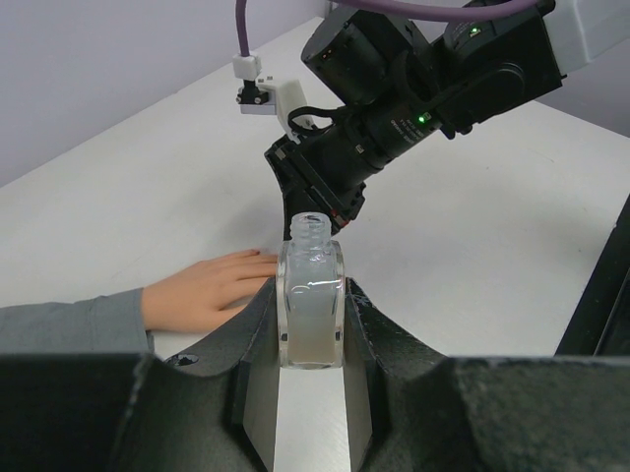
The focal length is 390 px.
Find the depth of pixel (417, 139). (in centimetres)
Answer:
around 31.3 cm
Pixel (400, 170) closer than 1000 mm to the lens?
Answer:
yes
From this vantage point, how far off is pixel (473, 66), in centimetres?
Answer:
around 25.5 cm
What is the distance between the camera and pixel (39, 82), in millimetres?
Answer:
around 542 mm
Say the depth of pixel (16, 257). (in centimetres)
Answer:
around 48.4 cm
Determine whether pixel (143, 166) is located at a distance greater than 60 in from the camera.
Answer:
no
